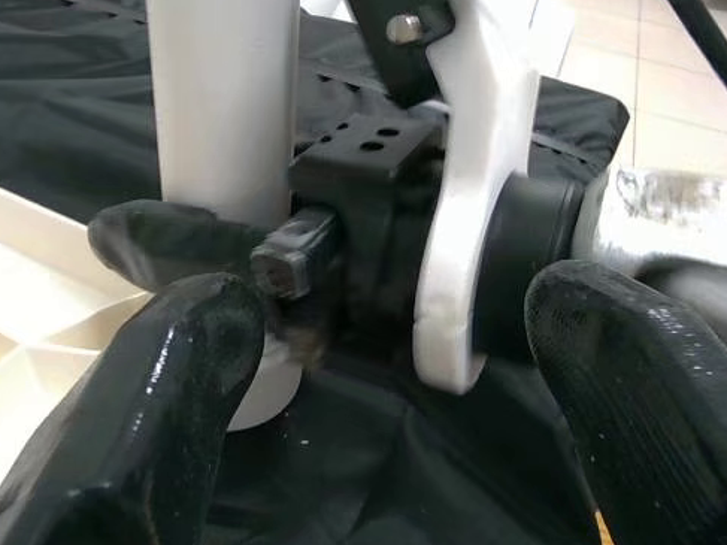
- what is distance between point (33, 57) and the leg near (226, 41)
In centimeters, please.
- Estimated: 28 centimeters.
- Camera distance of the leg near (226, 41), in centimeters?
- It's 15 centimeters away.
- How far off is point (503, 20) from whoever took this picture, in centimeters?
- It's 12 centimeters away.
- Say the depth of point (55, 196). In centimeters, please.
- It's roughly 26 centimeters from the lens.
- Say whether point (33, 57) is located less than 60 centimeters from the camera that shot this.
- Yes.
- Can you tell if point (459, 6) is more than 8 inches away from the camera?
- No.
